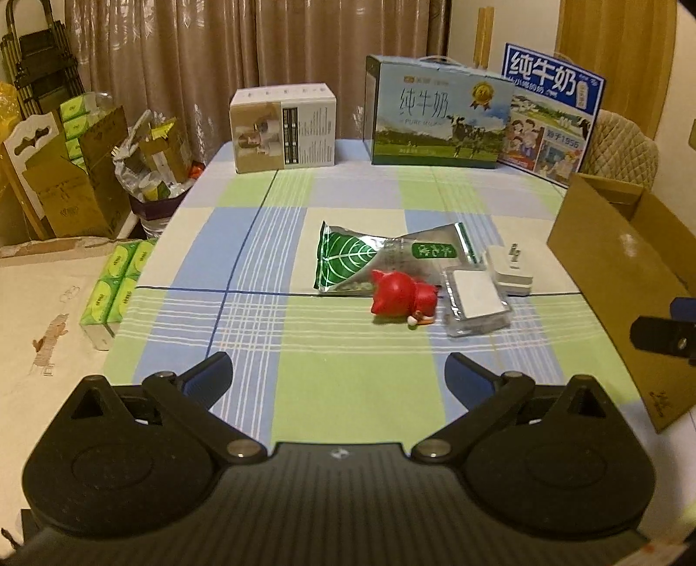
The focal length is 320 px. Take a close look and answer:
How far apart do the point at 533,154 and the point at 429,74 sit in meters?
0.304

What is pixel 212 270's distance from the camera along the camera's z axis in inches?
14.69

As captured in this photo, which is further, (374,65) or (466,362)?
(374,65)

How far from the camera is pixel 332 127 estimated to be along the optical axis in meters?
0.516

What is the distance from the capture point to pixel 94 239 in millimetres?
816

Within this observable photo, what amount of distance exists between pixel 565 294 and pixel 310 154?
0.467 m

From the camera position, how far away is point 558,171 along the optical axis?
0.570 meters

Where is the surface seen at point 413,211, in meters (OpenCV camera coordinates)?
(0.107, -0.101, 0.473)

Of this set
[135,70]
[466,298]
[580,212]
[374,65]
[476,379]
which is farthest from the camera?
[135,70]

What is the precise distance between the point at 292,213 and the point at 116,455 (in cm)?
43.1

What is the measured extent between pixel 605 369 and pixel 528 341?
114 millimetres

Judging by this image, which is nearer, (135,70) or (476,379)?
(476,379)

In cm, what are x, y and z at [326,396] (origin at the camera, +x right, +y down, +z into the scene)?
(-1.3, 10.1, 26.8)

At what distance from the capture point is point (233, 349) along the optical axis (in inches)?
11.73

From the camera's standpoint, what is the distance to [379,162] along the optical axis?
57.6cm

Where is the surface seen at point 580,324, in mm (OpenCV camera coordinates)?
(297, 57, 323)

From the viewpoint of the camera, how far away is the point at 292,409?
0.844ft

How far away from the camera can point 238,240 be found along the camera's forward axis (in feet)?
1.355

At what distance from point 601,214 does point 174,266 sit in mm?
546

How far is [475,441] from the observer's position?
6.3 cm

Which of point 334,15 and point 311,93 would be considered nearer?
point 311,93

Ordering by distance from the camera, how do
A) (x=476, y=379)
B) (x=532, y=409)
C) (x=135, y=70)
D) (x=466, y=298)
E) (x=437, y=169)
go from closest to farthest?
(x=532, y=409) < (x=476, y=379) < (x=466, y=298) < (x=437, y=169) < (x=135, y=70)

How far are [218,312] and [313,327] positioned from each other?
105 millimetres
